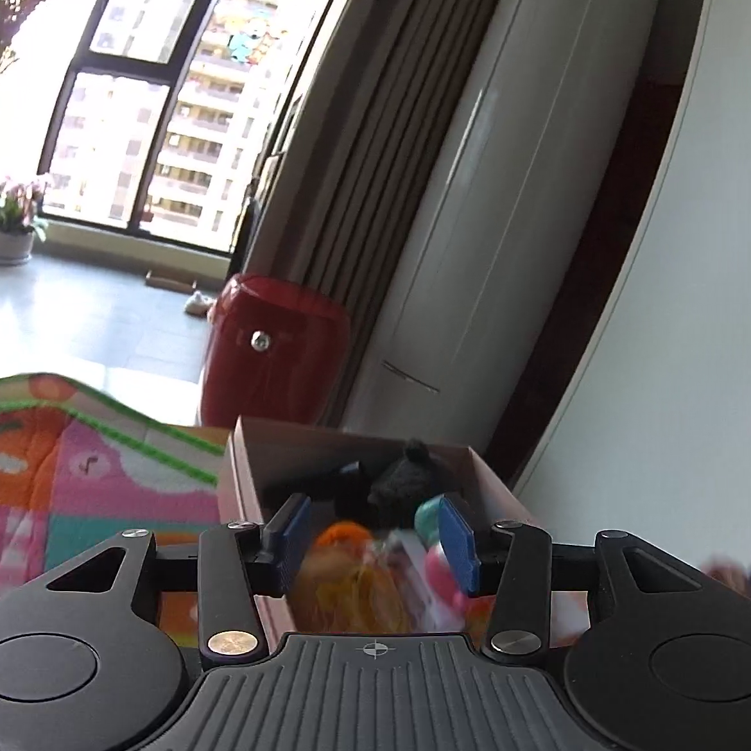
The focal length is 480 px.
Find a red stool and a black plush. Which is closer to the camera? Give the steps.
Red stool: pixel (276, 350), depth ~ 78.8 cm
Black plush: pixel (405, 484), depth ~ 30.4 cm
Compare the depths: 30.4 < 78.8
Answer: black plush
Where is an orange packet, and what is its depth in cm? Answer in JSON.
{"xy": [347, 574], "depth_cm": 22.4}
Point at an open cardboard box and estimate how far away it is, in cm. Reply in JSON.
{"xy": [242, 478], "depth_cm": 25.9}
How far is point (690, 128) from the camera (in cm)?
54.3
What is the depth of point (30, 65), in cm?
181.4
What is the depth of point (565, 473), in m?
0.723
